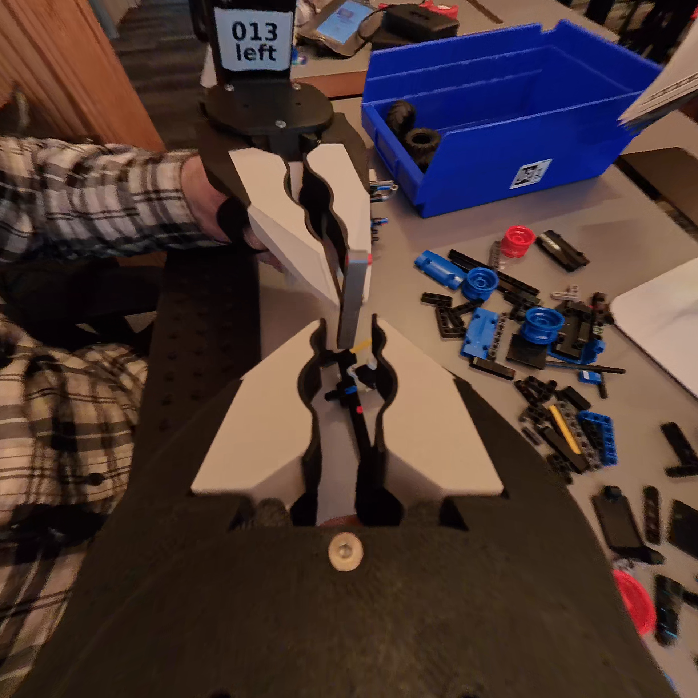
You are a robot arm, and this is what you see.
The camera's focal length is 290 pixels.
Input: Guess how far the surface at x=662, y=178 is from the lens. Tell me briefly.
Output: Depth: 39.1 cm.
Input: is the surface at x=481, y=307 nearer to camera compared to the surface at x=442, y=657
Output: nope
Input: Between the surface at x=217, y=170 and the surface at x=584, y=281, what's closest to the camera? Tell me briefly.
Output: The surface at x=217, y=170, I think.
Input: Depth reading at the surface at x=681, y=61? Answer in a sentence.
Output: I'd estimate 22.7 cm.
Input: Report the depth value at the surface at x=481, y=379. Answer in a sentence.
Output: It's about 26.6 cm away.
